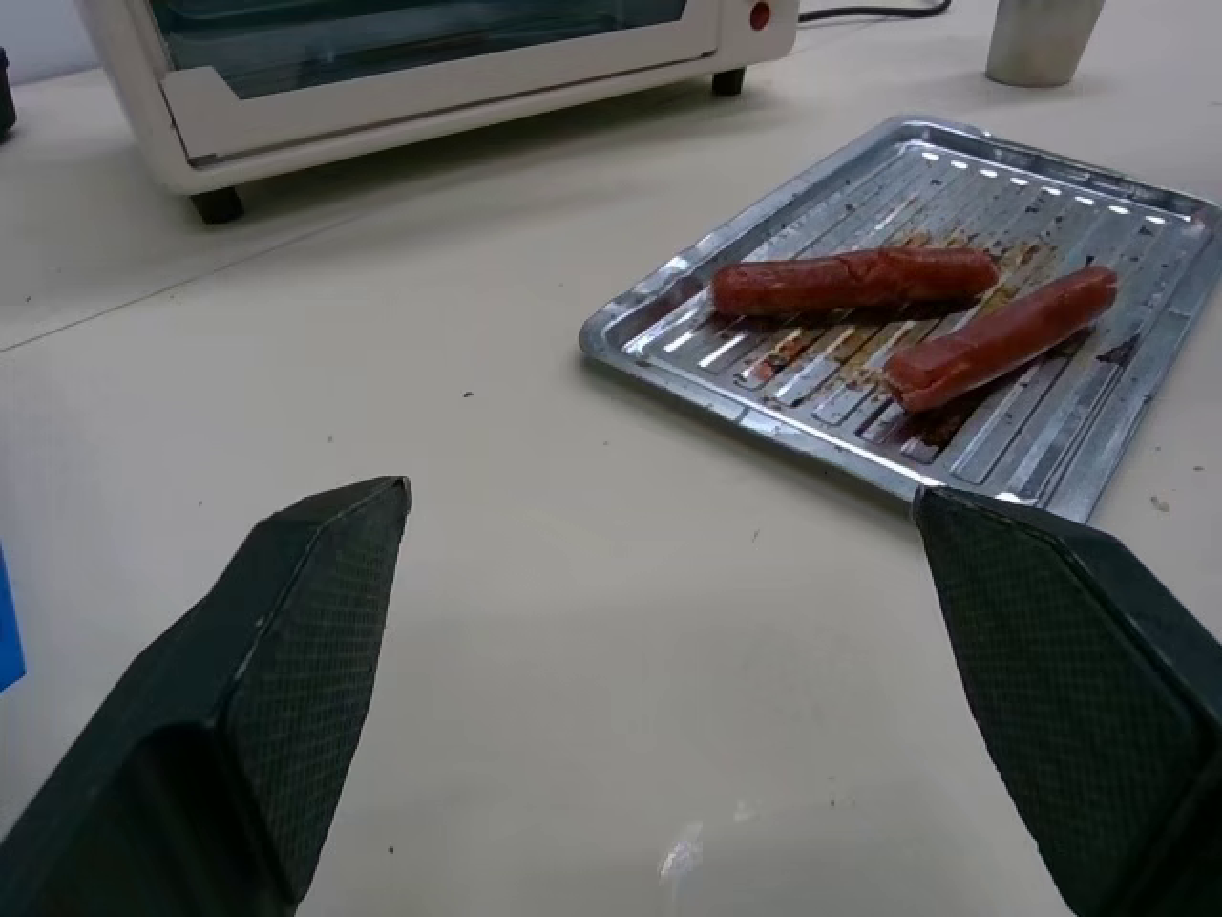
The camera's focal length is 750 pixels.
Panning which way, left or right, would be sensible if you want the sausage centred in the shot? right
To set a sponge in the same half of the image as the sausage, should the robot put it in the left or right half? right
